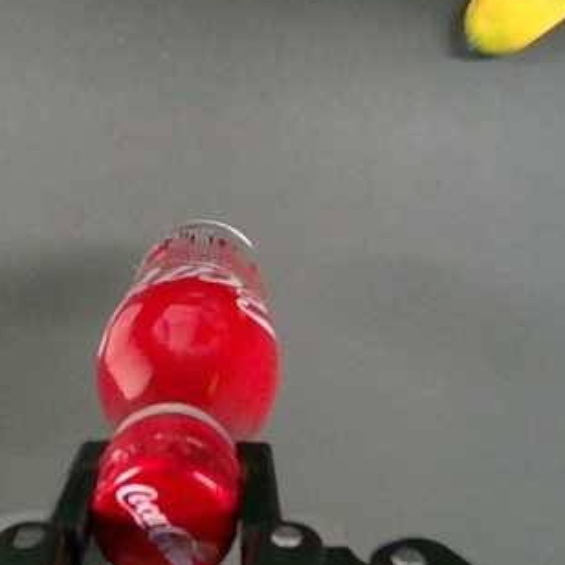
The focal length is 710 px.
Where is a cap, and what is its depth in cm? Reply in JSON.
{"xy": [171, 476], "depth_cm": 12.1}
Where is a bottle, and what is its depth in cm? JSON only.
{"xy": [188, 367], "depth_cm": 16.8}
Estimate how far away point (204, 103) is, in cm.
47.2
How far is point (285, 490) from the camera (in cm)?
51.8
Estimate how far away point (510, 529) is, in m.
0.53
